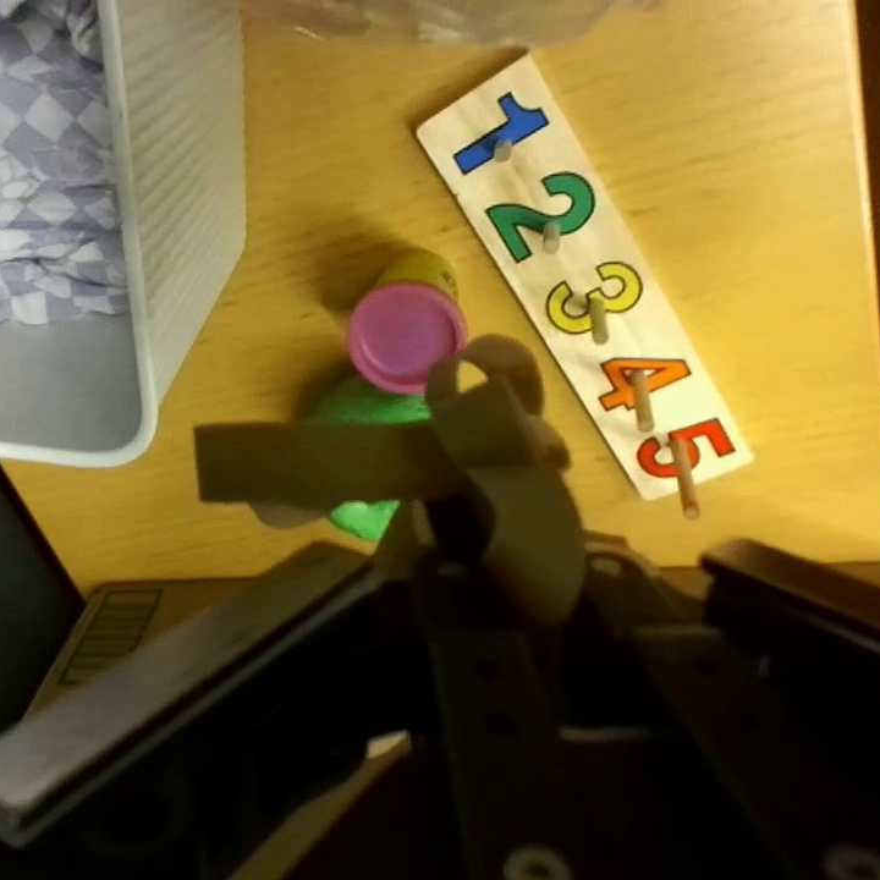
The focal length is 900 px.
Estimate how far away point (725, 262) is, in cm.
39.3
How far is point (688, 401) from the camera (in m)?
0.423
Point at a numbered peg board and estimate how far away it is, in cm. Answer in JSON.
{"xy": [586, 282], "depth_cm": 40.0}
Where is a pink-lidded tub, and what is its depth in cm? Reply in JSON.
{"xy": [408, 339], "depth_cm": 38.2}
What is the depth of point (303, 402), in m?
0.472
